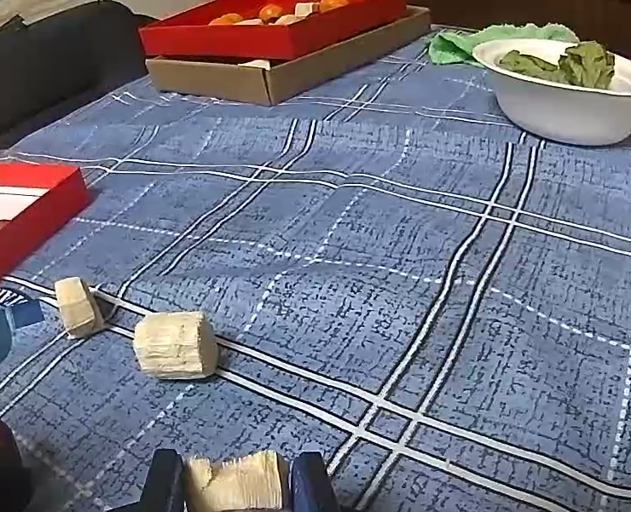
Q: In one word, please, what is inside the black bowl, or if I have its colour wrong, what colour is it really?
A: White
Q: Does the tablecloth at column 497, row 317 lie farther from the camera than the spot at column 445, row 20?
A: no
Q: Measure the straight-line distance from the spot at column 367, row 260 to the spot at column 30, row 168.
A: about 287mm
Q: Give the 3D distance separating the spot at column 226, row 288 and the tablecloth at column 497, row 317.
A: about 121mm
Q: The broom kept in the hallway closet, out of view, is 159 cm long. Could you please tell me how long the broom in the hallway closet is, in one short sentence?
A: The broom is 159 cm long.
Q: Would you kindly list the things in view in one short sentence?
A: There are pale blocks, red boxes, a cardboard box, orange items, a white bowl with green leaves, a green cloth and a blue tablecloth.
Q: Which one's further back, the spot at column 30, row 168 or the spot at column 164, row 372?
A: the spot at column 30, row 168
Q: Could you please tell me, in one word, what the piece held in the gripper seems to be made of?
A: Wood
